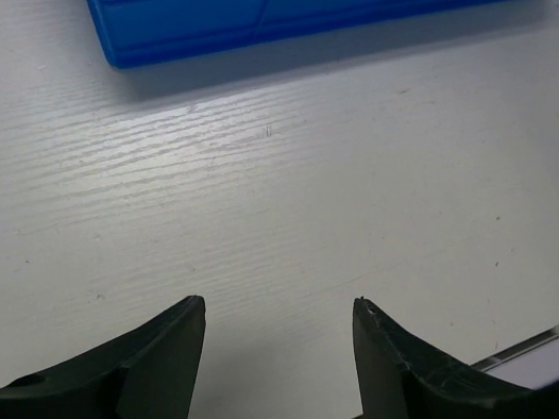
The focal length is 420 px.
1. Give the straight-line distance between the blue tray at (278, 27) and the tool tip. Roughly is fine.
0.18 meters
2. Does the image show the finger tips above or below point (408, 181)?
below
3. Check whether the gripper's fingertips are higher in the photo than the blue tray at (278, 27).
no
